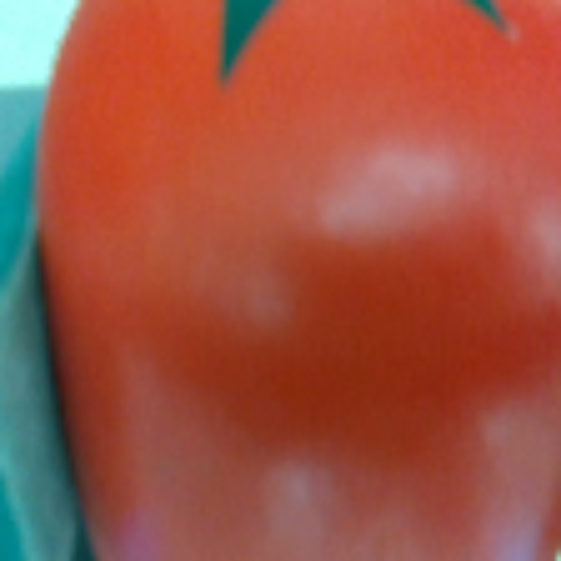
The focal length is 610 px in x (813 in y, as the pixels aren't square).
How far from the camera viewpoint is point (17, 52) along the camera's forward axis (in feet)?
0.638

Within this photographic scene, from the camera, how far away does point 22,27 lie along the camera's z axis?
0.192 metres

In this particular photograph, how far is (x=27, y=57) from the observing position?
0.195 m

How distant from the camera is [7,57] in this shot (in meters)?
0.195

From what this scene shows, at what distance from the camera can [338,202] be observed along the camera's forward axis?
0.143ft
